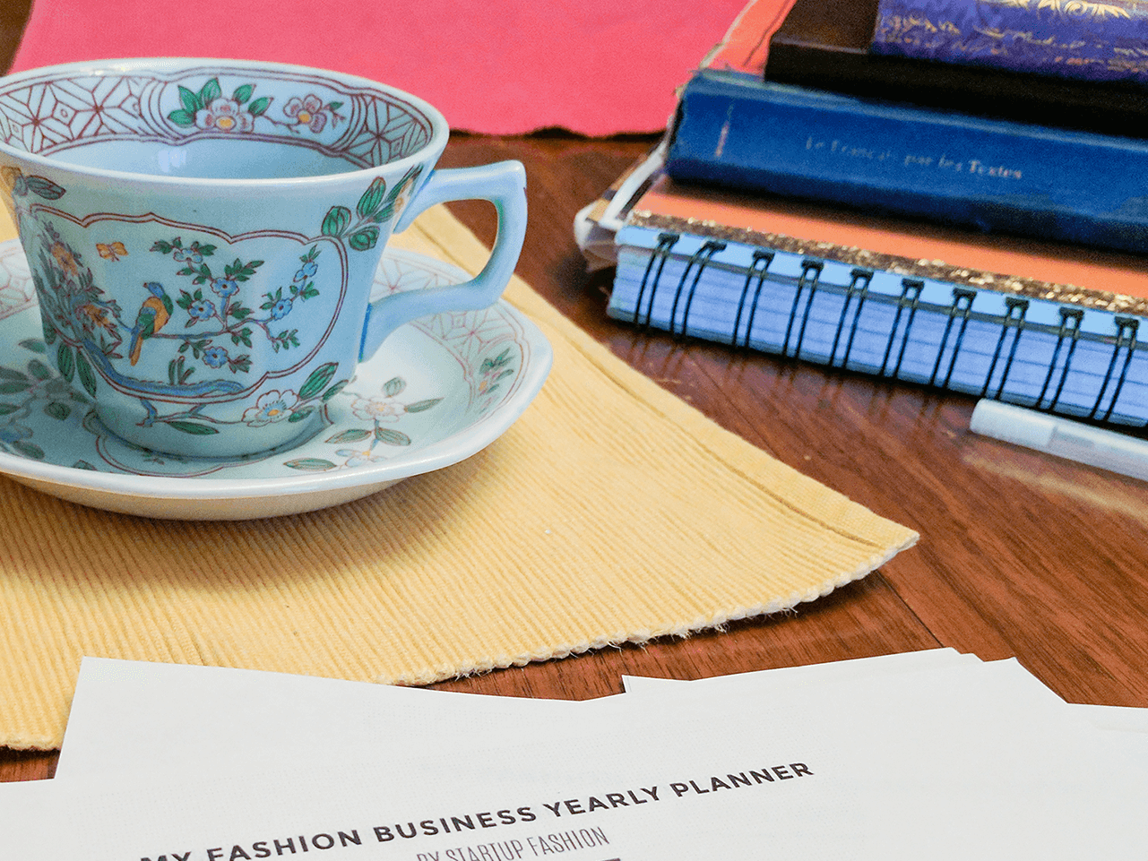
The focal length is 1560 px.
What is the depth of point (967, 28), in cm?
38.5
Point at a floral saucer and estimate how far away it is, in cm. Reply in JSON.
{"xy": [64, 453], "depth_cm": 31.8}
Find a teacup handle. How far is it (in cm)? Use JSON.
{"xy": [496, 267], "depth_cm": 33.6}
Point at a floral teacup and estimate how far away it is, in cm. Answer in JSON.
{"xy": [223, 233], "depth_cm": 28.4}
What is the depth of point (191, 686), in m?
0.27
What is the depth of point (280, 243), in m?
0.29
